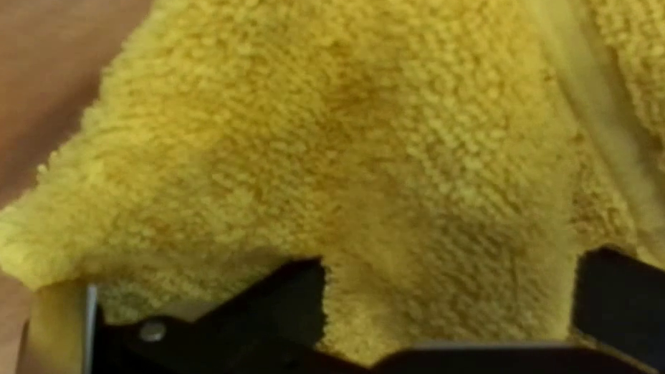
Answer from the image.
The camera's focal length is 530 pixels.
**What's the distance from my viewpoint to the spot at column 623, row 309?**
13.2 cm

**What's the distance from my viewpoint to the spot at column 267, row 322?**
9.5 cm

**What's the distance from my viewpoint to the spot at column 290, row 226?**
13.9 cm

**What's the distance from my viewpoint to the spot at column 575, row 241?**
14.9 cm

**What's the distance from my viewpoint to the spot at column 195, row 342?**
10.0 cm

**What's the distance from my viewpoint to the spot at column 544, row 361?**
9.3 cm

